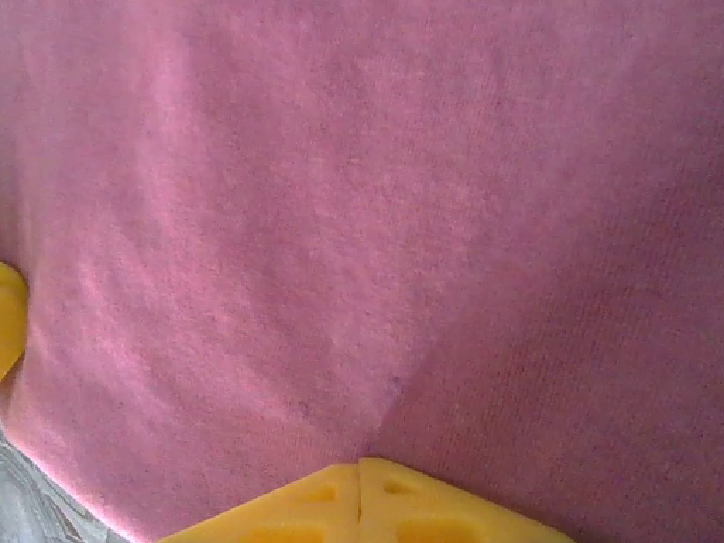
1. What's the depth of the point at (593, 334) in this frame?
0.074m
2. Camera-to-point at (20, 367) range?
0.152m
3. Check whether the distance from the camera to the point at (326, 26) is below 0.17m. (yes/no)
yes
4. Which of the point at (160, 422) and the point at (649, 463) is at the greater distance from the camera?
the point at (160, 422)
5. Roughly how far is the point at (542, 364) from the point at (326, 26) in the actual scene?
0.066m
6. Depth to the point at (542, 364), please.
0.078m
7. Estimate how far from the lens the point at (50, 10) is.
0.140m
